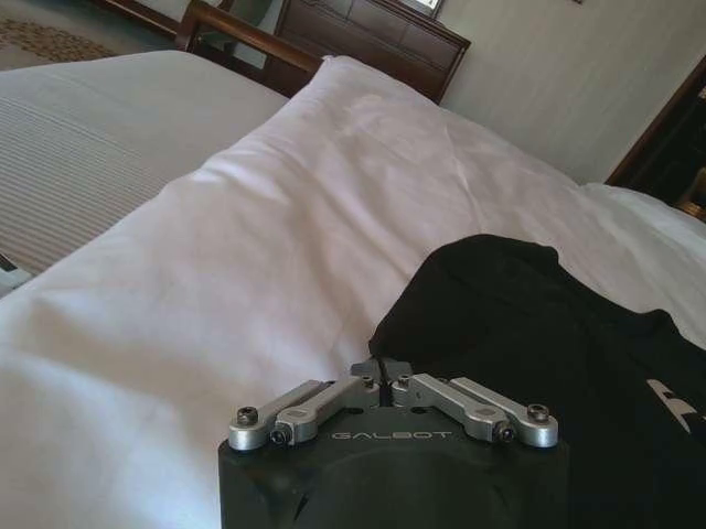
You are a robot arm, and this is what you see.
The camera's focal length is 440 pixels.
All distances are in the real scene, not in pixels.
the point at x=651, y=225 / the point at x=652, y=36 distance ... 2463 mm
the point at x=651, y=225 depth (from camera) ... 1352 mm
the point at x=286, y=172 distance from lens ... 429 mm
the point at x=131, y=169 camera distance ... 668 mm
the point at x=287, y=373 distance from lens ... 225 mm
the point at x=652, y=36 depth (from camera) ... 2979 mm
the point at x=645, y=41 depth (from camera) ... 2993 mm
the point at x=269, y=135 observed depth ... 517 mm
